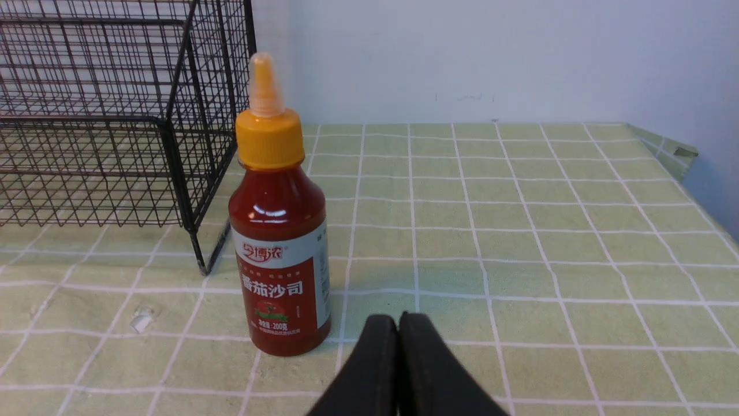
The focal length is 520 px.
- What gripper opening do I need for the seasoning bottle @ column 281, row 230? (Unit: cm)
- About 5.1 cm, judging by the image.
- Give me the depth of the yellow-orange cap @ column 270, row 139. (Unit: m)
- Close to 0.247 m.
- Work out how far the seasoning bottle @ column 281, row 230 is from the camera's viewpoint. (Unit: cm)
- The seasoning bottle @ column 281, row 230 sits about 26.5 cm away.
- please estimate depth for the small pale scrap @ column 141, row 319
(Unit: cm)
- It's about 34.0 cm away.
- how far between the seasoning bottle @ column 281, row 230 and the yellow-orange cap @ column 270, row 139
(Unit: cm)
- About 4.7 cm.
